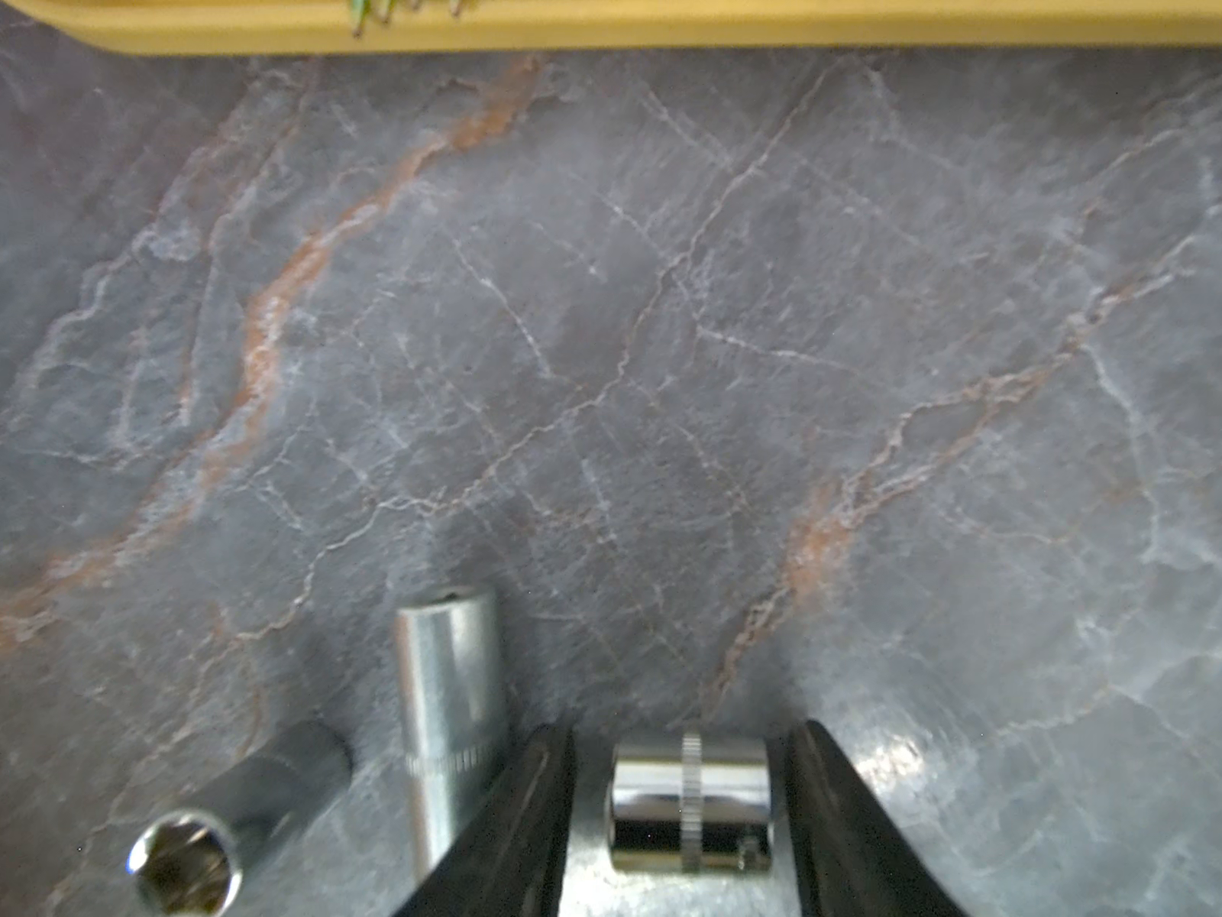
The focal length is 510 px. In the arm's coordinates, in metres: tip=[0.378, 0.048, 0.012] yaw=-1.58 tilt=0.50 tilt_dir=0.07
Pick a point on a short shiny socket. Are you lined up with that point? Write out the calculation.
Short shiny socket: pixel (690, 801)
Spot straight below the gripper: (681, 749)
Gap right in the image ≈ 0.002 m
Gap up in the image ≈ -0.003 m
Image right, in the arm's axes = (cos(yaw), sin(yaw)) = (cos(-1.58), sin(-1.58)) = (-0.009, -1.000)
Image up, in the arm's axes = (-sin(yaw), cos(yaw)) = (1.000, -0.009)
Move = gap right × image right + gap up × image up = 0.002 × (-0.009, -1.000) + (-0.003) × (1.000, -0.009) = (-0.003, -0.002) m
New position = tip + move = (0.378, 0.048) + (-0.003, -0.002) = (0.375, 0.046) m
Distance to move = √((-0.003)² + (-0.002)²) = 0.004 m
Lined up (within 0.02 m)? 0.004 < 0.02, so yes
